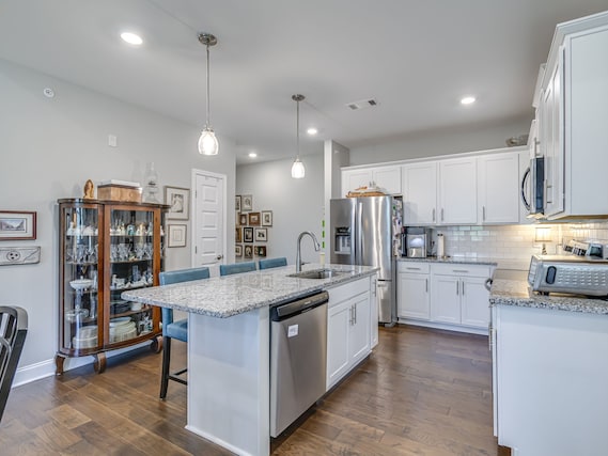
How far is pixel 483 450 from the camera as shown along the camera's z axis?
6.10 ft

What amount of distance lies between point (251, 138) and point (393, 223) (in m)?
2.45

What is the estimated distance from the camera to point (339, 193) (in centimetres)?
522

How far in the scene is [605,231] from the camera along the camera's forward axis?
1.97 metres

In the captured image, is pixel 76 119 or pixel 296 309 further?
pixel 76 119

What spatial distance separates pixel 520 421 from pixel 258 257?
5321mm

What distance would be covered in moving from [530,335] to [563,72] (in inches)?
52.4

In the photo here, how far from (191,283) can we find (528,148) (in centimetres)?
380

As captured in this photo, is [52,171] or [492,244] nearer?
[52,171]

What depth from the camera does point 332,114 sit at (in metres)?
3.93

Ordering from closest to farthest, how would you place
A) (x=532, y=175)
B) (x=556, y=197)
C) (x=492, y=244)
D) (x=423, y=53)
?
1. (x=556, y=197)
2. (x=532, y=175)
3. (x=423, y=53)
4. (x=492, y=244)

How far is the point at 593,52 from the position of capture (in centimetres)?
147

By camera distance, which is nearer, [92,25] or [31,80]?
[92,25]

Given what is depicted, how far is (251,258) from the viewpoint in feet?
22.1

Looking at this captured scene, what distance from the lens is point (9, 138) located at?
2804mm

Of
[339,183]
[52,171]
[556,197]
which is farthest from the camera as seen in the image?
[339,183]

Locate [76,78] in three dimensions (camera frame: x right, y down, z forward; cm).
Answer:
(-208, -137, 306)

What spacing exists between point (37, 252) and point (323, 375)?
2675 mm

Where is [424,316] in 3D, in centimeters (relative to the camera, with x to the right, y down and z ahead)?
(159, 117, 421)

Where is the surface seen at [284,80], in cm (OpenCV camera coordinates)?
(-18, -139, 307)

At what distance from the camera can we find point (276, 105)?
12.0ft

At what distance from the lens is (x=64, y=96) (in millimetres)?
3120

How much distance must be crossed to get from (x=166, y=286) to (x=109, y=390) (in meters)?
1.22
